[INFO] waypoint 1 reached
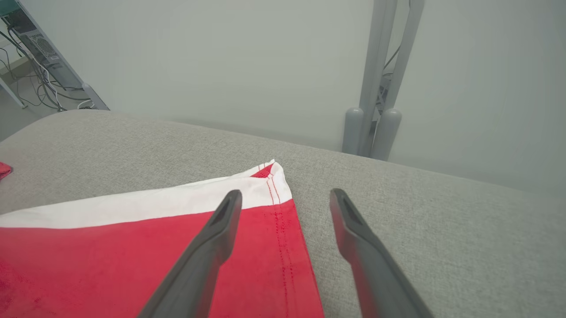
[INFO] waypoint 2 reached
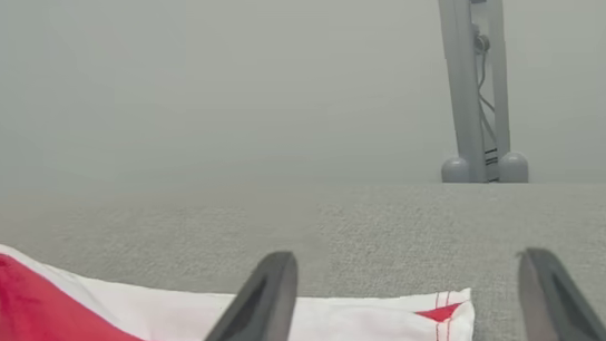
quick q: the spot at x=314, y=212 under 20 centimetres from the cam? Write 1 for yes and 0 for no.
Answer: 0
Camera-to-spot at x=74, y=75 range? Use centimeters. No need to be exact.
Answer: 91 centimetres
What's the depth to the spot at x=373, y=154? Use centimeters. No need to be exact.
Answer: 79 centimetres
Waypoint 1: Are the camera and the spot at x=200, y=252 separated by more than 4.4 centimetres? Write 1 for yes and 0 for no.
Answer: 1
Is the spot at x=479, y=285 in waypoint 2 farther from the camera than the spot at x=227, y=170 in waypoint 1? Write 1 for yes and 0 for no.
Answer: 1
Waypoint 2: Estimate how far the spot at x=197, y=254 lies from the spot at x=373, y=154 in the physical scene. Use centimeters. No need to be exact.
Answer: 43 centimetres
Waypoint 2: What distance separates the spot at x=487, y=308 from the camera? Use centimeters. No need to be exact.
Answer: 28 centimetres
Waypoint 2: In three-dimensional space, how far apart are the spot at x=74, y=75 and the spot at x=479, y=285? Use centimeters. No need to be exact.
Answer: 79 centimetres
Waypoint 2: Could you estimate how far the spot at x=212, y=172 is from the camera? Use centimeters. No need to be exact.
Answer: 90 centimetres
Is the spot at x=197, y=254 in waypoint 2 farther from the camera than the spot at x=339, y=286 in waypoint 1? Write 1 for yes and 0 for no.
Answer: 1
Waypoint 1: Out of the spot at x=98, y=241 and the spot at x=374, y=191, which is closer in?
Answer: The spot at x=98, y=241
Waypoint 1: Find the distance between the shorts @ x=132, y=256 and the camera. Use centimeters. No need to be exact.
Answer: 16 centimetres
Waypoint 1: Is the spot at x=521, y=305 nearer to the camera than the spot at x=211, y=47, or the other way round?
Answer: The spot at x=521, y=305
